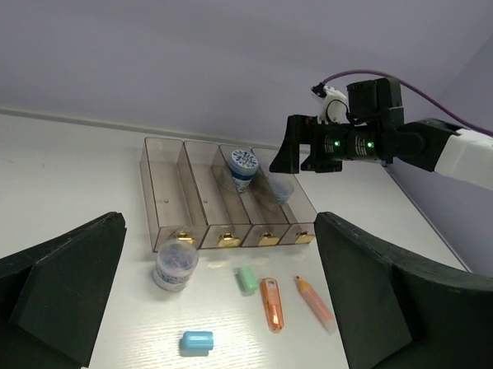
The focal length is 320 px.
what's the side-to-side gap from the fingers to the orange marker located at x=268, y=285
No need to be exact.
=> right by 0.07 m
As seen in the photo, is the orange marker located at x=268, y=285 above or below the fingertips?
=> below
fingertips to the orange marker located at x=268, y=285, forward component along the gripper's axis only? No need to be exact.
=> 0.12 m
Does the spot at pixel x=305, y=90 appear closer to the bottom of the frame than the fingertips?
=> no
